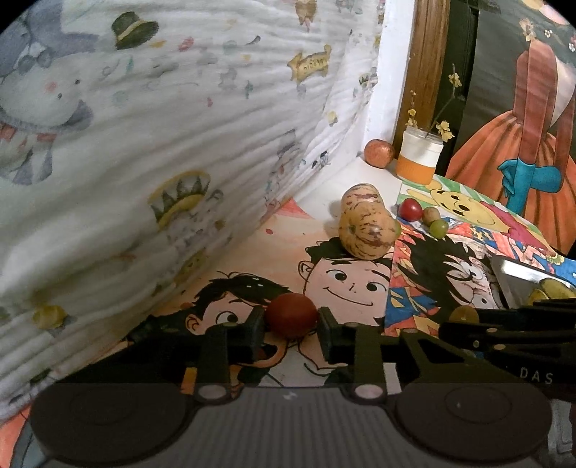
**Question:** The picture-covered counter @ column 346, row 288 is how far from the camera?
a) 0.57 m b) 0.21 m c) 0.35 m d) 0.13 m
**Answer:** b) 0.21 m

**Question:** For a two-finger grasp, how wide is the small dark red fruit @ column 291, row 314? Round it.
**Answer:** 0.03 m

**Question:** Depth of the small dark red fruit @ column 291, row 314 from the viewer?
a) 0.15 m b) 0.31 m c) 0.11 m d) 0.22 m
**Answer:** a) 0.15 m

